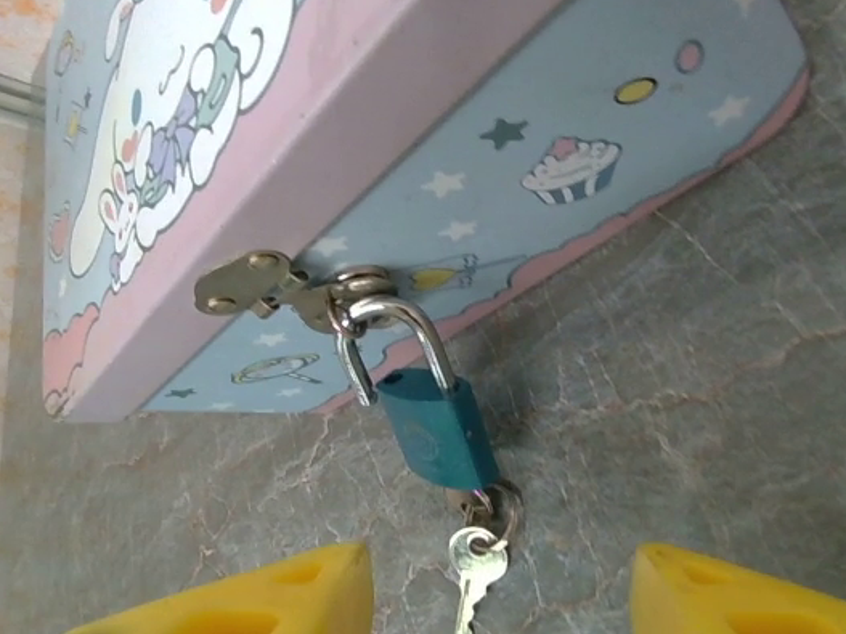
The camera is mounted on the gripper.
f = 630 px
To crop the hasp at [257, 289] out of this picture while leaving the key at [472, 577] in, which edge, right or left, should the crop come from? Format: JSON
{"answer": "left"}
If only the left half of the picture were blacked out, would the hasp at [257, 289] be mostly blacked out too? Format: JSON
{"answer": "yes"}
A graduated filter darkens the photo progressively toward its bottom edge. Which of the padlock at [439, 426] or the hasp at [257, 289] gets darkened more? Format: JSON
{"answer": "the padlock"}
